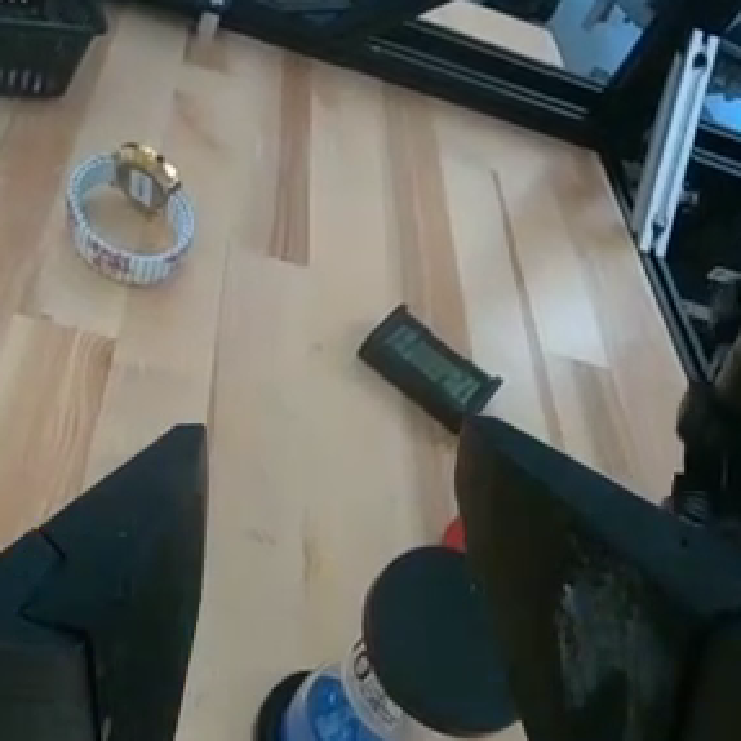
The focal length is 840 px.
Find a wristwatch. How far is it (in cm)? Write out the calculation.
Position in the image: (132, 169)
Edge pixels: (76, 239), (184, 196)
Apparent span = √((184 − 76)² + (239 − 196)²) = 116 px
Real span ≈ 5.6 cm
Depth = focal length × real span ÷ apparent span = 840 × 5.6 ÷ 116 = 40.6 cm
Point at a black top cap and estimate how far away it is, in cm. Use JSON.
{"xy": [429, 644], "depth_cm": 20.3}
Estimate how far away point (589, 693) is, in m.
0.073
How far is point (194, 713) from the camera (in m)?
0.271
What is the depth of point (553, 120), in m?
0.617
